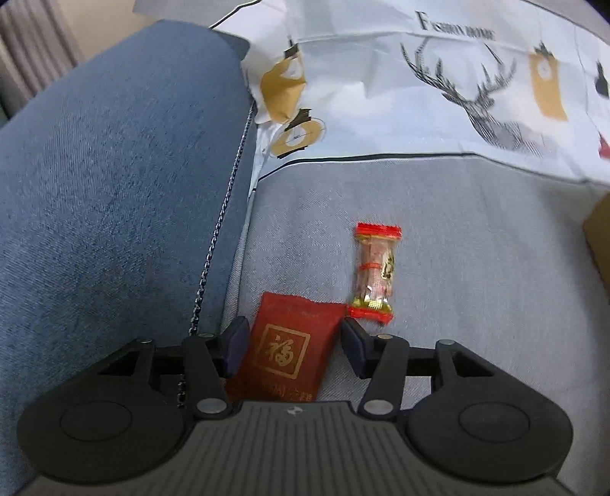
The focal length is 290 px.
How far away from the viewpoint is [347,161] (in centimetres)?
23.5

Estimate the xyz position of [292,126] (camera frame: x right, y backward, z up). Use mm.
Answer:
(-4, -287, 140)

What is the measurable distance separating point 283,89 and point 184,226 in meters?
0.233

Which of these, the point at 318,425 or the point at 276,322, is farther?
the point at 276,322

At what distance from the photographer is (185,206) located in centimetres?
14.8

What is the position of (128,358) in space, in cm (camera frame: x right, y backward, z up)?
(-5.7, -7.9, -3.5)

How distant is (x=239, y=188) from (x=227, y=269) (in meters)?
0.076

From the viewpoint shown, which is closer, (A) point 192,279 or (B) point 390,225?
(A) point 192,279

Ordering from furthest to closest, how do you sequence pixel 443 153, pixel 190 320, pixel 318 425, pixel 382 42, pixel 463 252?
pixel 382 42 → pixel 443 153 → pixel 463 252 → pixel 190 320 → pixel 318 425

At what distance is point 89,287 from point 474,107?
41.1 cm

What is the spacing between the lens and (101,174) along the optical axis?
0.093m

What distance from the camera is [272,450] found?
0.046 metres

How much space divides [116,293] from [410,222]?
0.186 meters

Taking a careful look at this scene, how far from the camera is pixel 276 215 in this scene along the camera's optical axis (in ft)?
0.741

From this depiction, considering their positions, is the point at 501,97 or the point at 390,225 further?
the point at 501,97

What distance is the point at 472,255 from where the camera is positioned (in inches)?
6.75

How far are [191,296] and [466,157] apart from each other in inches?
9.77

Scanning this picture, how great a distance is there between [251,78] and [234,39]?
0.183 ft

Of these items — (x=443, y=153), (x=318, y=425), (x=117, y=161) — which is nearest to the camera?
(x=318, y=425)

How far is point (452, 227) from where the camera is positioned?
0.605 ft

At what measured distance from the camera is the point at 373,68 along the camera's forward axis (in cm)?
28.9

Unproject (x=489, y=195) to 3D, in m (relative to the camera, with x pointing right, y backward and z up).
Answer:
(0.160, -0.192, 0.050)

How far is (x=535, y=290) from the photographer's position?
0.148 m
